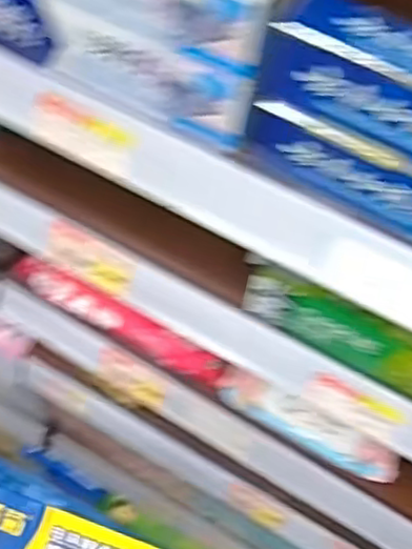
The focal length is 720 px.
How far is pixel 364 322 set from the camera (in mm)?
469

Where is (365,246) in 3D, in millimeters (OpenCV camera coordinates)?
(84, -15, 387)

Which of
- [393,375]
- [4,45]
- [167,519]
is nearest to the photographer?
[4,45]

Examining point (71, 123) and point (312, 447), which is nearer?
point (71, 123)

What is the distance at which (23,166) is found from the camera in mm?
556

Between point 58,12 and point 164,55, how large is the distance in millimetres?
66

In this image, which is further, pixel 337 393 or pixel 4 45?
pixel 337 393

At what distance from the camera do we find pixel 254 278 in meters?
0.49

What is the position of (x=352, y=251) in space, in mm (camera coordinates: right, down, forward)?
(79, -12, 392)

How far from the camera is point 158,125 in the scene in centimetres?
40.8

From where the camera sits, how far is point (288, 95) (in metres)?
0.35

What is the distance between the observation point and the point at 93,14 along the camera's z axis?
1.223ft

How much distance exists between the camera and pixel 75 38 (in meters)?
0.40

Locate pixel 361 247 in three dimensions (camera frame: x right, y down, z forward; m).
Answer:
(0.083, -0.014, 0.389)

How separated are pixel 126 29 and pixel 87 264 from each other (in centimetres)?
23.2

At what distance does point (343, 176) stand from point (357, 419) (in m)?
0.23

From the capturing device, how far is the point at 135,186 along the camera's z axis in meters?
0.44

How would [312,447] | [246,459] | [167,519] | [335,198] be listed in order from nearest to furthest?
[335,198] < [312,447] < [246,459] < [167,519]

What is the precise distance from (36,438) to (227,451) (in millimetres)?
642

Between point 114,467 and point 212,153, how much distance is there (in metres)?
0.80

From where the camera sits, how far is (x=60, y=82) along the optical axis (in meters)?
0.42

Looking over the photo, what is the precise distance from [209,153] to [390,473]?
1.204 feet

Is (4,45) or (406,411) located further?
(406,411)
